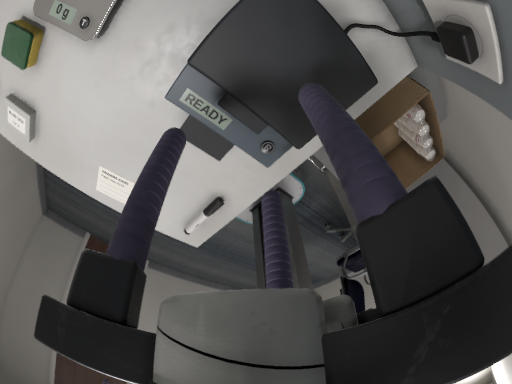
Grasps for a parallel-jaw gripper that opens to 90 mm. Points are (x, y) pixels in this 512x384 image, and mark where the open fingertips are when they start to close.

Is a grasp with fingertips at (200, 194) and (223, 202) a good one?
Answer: No

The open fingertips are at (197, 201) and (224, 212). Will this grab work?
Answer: Yes

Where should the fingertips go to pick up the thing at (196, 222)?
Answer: [[194, 210], [208, 218]]

